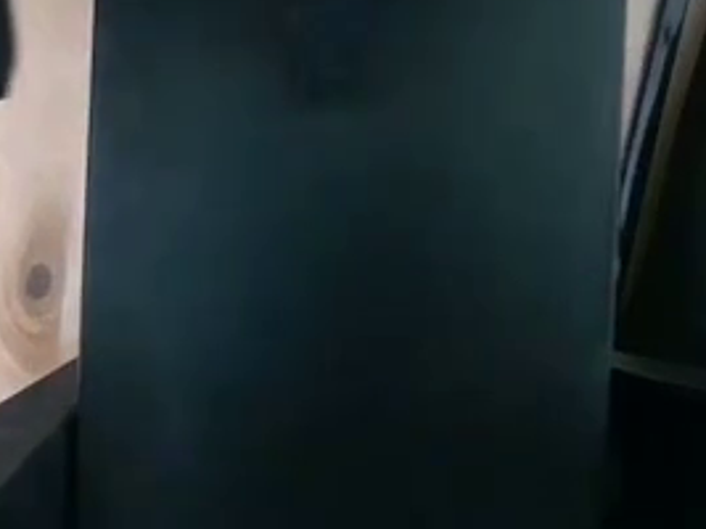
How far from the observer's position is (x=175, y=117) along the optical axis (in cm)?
7.6

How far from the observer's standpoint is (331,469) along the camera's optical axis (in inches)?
3.07

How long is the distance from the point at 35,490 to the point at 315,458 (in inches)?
0.97

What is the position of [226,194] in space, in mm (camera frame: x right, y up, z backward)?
(-12, 6, -76)

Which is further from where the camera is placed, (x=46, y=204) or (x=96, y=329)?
(x=46, y=204)

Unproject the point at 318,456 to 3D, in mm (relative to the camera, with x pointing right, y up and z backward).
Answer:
(-3, -17, -78)

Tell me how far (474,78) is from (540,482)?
36 millimetres

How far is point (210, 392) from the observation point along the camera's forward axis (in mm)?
77

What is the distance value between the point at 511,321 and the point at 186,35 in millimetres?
39

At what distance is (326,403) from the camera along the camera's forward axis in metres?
0.078

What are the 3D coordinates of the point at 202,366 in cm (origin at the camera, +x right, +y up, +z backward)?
(-1.4, -0.9, -7.7)

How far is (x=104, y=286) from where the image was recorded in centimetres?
7.6

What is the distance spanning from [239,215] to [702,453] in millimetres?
44

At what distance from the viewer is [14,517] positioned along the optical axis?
63 mm

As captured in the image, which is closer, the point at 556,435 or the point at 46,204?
the point at 556,435

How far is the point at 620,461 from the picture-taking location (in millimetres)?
86

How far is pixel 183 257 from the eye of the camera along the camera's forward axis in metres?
0.076

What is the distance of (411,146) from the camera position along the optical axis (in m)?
0.077

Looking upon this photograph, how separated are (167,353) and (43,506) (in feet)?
0.055
